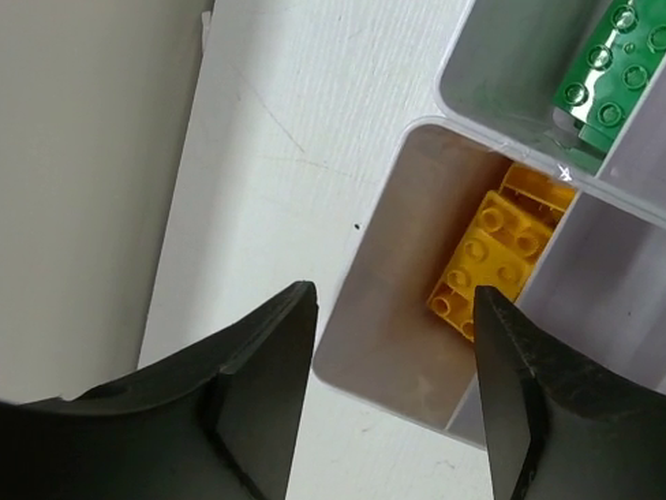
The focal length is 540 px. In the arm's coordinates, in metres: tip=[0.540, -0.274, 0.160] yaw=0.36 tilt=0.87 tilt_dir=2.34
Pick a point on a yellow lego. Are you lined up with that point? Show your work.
Yellow lego: at (498, 252)
Where the gripper would land if lowered vertically: (478, 262)
Error right in the image ≈ 0.008 m
Error up in the image ≈ 0.004 m
Image right, in the arm's axes = (cos(yaw), sin(yaw)) = (cos(0.36), sin(0.36)) = (0.936, 0.352)
Image up, in the arm's axes = (-sin(yaw), cos(yaw)) = (-0.352, 0.936)
Move = error right × image right + error up × image up = 0.008 × (0.936, 0.352) + 0.004 × (-0.352, 0.936) = (0.006, 0.007) m
Goal = tip + move = (0.540, -0.274) + (0.006, 0.007) = (0.546, -0.267) m
Distance to move = √(0.006² + 0.007²) = 0.009 m
Lined up (within 0.02 m)? 0.009 < 0.02, so yes
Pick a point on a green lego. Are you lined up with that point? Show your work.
Green lego: at (602, 88)
Where the gripper would land if lowered vertically: (478, 262)
Error right in the image ≈ 0.042 m
Error up in the image ≈ 0.069 m
Image right, in the arm's axes = (cos(yaw), sin(yaw)) = (cos(0.36), sin(0.36)) = (0.936, 0.352)
Image up, in the arm's axes = (-sin(yaw), cos(yaw)) = (-0.352, 0.936)
Move = error right × image right + error up × image up = 0.042 × (0.936, 0.352) + 0.069 × (-0.352, 0.936) = (0.015, 0.079) m
Goal = tip + move = (0.540, -0.274) + (0.015, 0.079) = (0.555, -0.195) m
Distance to move = √(0.015² + 0.079²) = 0.080 m
Lined up (within 0.02 m)? 0.080 ≥ 0.02, so no
